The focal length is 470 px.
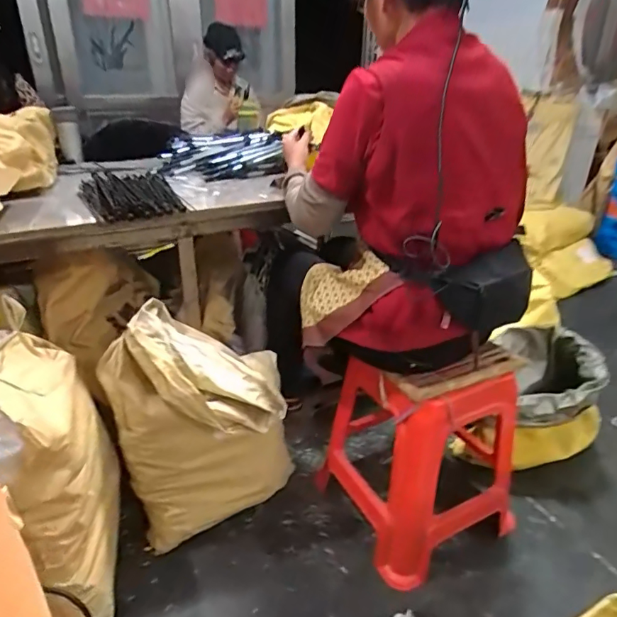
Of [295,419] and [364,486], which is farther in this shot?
[295,419]

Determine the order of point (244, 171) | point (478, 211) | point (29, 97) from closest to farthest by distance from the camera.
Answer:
point (478, 211)
point (244, 171)
point (29, 97)

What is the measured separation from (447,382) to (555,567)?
2.192 feet

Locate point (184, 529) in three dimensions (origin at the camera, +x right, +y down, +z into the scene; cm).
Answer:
(-30.2, 54.0, 113.6)

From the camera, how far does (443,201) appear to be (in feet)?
2.59

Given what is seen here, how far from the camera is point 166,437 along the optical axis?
3.510ft

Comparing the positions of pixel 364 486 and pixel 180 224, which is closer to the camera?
pixel 180 224

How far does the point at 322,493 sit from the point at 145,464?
1.668 feet

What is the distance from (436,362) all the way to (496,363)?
140mm

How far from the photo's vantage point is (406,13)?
0.98 meters

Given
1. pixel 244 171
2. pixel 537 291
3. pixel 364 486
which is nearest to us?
pixel 364 486

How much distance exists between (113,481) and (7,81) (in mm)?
1731

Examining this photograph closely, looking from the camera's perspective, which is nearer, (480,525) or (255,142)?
(480,525)

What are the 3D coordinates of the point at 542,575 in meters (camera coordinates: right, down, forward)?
(0.614, 0.702, 1.223)

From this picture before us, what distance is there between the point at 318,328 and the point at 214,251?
726mm

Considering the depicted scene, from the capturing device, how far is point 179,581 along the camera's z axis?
110.1 centimetres

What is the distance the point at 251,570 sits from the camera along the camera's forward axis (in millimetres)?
1112

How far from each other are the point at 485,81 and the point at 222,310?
0.85 metres

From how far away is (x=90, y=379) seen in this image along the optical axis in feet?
3.69

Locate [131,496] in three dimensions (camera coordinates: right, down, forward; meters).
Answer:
(-0.447, 0.475, 1.174)

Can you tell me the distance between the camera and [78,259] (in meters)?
1.12

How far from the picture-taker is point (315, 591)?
3.561 ft

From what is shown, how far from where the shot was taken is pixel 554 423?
1288 mm
